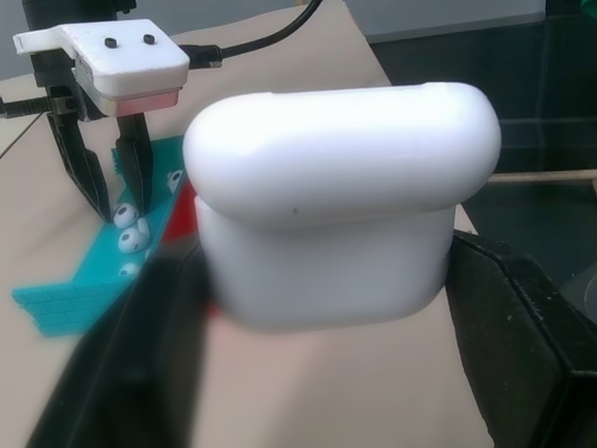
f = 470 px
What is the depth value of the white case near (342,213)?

7.4 cm

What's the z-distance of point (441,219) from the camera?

8.5 cm

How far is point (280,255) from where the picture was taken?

8.5 cm

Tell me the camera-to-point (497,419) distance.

7.5 cm

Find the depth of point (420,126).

7.0 cm

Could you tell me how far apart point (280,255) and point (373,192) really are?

2.2 cm

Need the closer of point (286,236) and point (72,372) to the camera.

Point (72,372)

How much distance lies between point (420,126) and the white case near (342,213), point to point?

1.7 cm

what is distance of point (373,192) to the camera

7.1 cm

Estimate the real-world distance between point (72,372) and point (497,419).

6.5 cm

